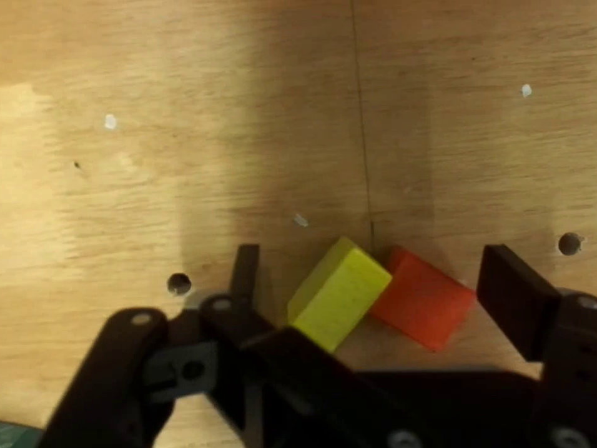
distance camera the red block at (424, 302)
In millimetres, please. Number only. 171
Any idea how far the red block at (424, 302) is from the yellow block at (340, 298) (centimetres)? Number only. 3.5
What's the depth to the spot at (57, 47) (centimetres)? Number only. 17.3
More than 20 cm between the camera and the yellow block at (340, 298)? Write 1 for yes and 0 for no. 0
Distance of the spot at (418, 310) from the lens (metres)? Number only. 0.171
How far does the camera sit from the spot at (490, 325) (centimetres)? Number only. 19.2
